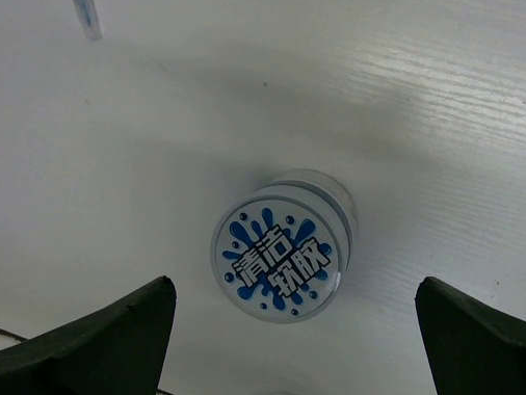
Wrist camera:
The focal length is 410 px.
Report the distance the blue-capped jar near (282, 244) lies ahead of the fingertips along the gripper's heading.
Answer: 3.2cm or so.
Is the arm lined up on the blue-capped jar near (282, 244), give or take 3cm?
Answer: yes
